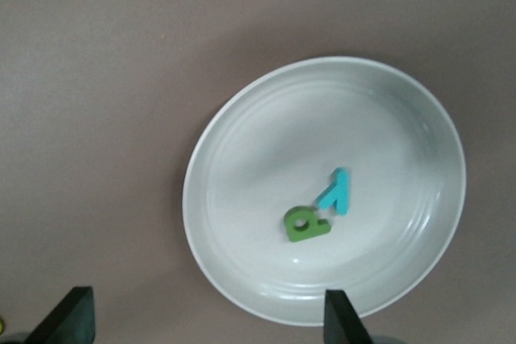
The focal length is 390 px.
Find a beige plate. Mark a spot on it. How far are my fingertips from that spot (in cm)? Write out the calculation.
Where the fingertips would meet: at (212, 297), depth ~ 16.4 cm
Beige plate: at (217, 144), depth ~ 26.6 cm
Forward = object depth - fingertip depth = 26.6 - 16.4 = 10.2 cm
Right of the fingertips ~ -0.4 cm
Down from the fingertips ~ -6.7 cm
Straight-line distance = sqrt(forward**2 + right**2 + down**2) = sqrt(10.2**2 + (-0.4)**2 + (-6.7)**2) = 12.2 cm
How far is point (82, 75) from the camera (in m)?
0.26
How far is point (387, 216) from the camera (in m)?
0.30
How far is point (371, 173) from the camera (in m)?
0.29
